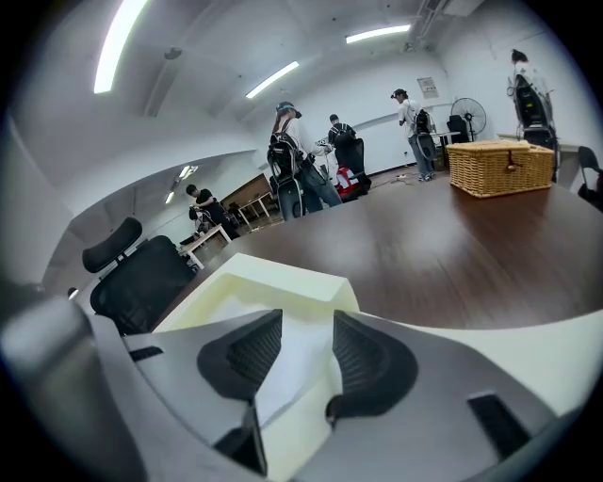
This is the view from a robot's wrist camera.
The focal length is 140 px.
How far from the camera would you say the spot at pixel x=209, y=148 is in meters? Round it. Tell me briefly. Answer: Roughly 2.5 m.
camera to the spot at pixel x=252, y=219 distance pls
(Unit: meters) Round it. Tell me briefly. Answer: Estimated at 5.7 m.
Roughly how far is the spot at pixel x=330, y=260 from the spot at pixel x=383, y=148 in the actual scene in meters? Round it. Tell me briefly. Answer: They're about 4.4 m apart.
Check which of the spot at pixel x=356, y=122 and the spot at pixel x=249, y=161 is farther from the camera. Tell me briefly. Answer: That would be the spot at pixel x=249, y=161.
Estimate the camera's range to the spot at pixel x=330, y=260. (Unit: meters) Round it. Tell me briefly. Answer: 0.2 m.
